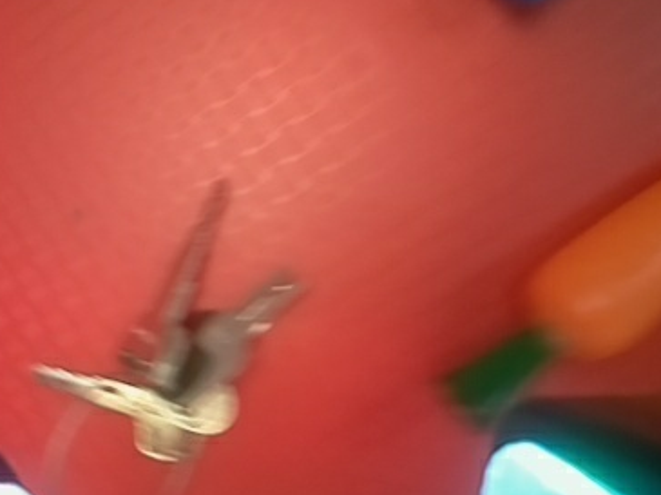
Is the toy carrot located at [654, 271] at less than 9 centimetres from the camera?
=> No.
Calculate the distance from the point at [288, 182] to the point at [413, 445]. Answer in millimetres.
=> Approx. 85 millimetres.
